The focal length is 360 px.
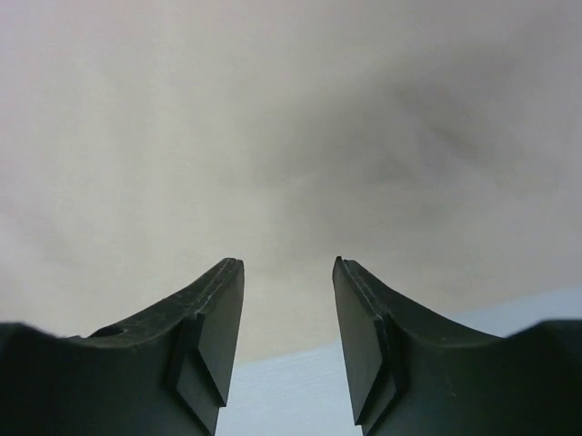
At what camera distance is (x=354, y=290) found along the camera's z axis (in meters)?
0.11

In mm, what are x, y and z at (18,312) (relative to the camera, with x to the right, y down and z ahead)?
(-183, 65, 239)

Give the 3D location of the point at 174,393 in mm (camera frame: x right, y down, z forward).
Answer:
(-22, 34, 68)

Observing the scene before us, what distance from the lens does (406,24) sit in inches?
5.98

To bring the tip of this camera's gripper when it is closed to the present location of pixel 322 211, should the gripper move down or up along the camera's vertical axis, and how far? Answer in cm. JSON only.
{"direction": "up", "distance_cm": 2.2}

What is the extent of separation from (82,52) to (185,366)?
16.1cm

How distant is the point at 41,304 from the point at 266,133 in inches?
7.56

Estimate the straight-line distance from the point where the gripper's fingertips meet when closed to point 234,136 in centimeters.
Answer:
7.0

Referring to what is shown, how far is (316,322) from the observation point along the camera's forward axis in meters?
0.22

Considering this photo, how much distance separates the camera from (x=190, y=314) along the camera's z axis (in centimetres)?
8.5

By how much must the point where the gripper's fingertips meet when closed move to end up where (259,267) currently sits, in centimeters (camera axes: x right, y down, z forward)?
(-1.4, 1.1, 5.9)

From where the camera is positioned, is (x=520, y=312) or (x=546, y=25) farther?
(x=520, y=312)

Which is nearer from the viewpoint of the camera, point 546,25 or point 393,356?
point 393,356

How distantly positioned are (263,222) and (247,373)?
0.12 m

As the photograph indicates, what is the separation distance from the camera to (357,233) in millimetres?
195

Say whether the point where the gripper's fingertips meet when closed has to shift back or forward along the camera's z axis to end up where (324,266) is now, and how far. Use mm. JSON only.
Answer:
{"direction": "forward", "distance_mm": 56}

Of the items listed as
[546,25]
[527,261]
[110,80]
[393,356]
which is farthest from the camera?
[527,261]

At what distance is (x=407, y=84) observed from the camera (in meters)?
0.16

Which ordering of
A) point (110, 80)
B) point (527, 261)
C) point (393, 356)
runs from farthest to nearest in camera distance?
1. point (527, 261)
2. point (110, 80)
3. point (393, 356)

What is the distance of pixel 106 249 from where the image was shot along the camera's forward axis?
0.21 meters

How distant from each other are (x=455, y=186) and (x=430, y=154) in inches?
0.86

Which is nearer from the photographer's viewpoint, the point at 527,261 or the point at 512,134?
the point at 512,134

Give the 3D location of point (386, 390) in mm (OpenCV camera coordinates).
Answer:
(21, 37, 77)

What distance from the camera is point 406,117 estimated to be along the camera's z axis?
16.8 centimetres

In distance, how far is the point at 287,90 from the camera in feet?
0.55

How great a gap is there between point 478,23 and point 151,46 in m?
0.14

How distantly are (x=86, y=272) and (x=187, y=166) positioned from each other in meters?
0.10
